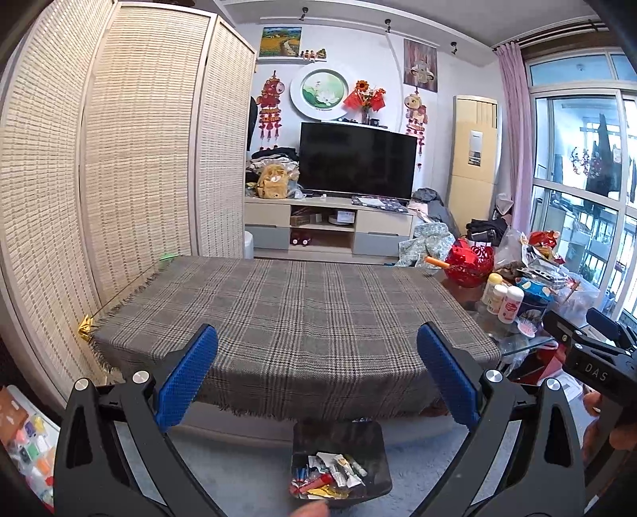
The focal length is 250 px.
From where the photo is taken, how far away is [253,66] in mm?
1085

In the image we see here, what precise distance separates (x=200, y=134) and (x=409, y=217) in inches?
62.72

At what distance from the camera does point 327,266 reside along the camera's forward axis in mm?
875

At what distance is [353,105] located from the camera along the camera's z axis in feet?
6.53

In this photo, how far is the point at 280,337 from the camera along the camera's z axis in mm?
495

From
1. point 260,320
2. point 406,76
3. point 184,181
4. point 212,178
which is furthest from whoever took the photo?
point 406,76

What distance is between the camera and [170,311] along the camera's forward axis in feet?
1.71

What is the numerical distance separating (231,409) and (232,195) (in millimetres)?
1076

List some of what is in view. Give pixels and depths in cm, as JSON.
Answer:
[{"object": "plaid tablecloth", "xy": [295, 310], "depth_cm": 59.5}, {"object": "woven screen", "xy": [120, 159], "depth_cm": 58.3}, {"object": "dark bin", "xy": [303, 438], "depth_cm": 40.4}]

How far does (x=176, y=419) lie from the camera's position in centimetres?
6.7

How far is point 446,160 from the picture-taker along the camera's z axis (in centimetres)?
218.5

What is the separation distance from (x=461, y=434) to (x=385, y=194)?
78.62 inches

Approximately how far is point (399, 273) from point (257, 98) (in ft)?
6.94

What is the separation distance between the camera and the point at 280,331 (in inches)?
20.29

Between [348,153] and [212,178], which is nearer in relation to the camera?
[212,178]

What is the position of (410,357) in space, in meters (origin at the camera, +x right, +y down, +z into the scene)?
(0.188, 0.209, 0.450)

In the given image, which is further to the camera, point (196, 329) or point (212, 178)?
point (212, 178)

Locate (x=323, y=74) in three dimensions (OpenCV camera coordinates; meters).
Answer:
(0.039, -1.748, 1.885)
